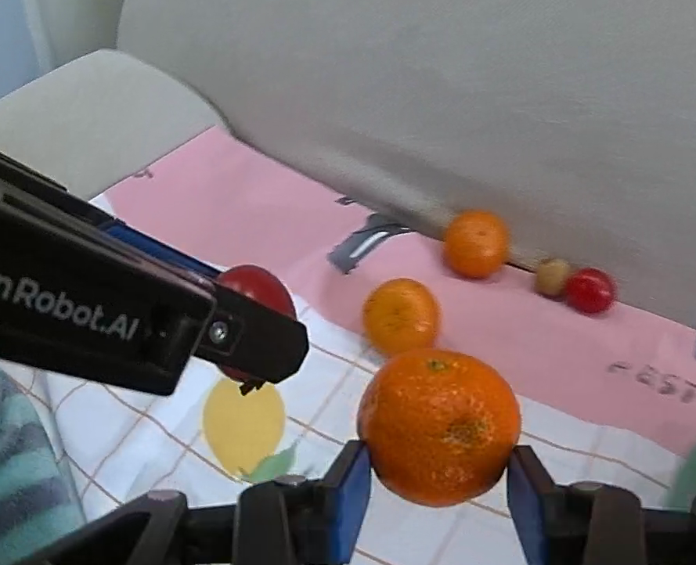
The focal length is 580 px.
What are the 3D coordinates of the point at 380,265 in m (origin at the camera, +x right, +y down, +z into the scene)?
(0.021, -0.011, 0.395)

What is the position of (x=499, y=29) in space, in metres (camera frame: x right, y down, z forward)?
(0.096, -0.174, 0.365)

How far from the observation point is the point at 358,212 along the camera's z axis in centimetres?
44.8

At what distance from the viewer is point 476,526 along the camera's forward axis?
0.25m

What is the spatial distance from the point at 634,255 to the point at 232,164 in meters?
0.33

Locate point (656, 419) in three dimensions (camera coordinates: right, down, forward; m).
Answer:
(0.165, 0.073, 0.281)

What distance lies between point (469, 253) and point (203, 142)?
0.27m

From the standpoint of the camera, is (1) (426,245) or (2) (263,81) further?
(2) (263,81)

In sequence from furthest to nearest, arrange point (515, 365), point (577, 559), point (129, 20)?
point (129, 20), point (515, 365), point (577, 559)

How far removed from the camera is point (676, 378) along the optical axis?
30.2 centimetres

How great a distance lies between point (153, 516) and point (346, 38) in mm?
419

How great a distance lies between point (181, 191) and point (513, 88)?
27.2cm

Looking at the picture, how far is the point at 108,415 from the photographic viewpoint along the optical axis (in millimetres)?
302

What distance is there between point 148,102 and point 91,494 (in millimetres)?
388

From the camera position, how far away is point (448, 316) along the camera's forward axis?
361 millimetres

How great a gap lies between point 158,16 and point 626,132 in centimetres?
48.5

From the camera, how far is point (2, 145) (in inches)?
18.12

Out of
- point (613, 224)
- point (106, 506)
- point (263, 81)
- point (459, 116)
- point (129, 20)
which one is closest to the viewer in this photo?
point (106, 506)

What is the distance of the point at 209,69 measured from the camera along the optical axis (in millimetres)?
538

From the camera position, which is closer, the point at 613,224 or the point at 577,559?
the point at 577,559

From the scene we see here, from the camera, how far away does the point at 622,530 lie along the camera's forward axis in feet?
0.24

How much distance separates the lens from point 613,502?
0.09 metres

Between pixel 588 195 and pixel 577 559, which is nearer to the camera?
pixel 577 559
